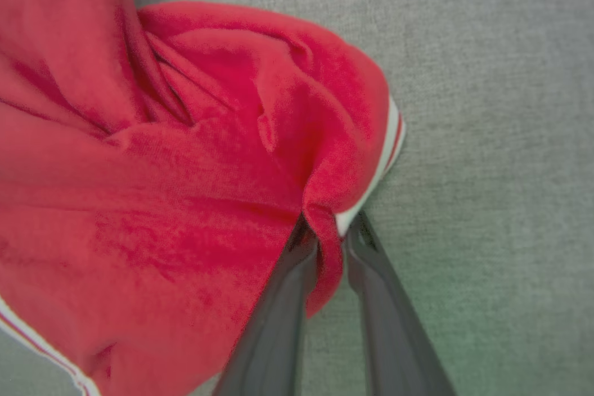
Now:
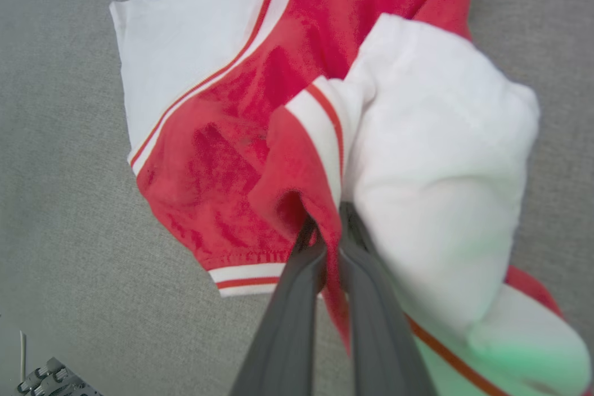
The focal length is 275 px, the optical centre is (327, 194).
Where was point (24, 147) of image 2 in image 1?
out of view
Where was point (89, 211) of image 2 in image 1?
out of view
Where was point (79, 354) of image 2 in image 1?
out of view
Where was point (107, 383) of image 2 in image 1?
out of view
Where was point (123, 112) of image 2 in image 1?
out of view
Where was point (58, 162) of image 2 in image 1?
out of view
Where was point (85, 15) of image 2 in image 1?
out of view
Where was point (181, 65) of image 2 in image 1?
out of view
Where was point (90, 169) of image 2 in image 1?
out of view
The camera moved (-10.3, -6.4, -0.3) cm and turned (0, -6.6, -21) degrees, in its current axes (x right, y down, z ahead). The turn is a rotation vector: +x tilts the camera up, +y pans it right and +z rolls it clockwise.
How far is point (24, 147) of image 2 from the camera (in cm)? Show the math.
Same point in image 1: out of view, so can't triangulate
Depth ≈ 20.2 cm
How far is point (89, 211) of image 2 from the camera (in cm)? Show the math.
Same point in image 1: out of view, so can't triangulate
Depth ≈ 17.6 cm
